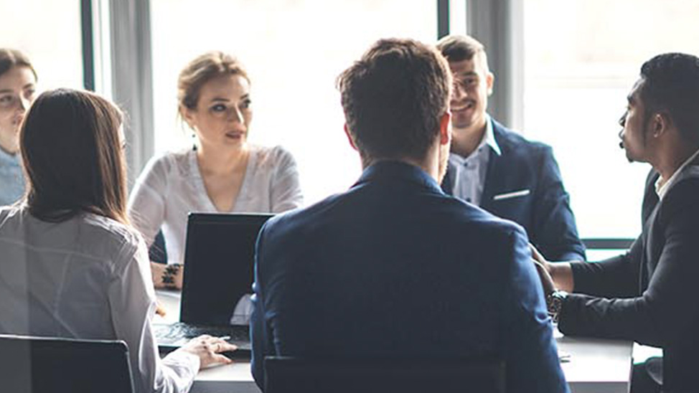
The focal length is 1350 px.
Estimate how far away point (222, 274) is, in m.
2.607
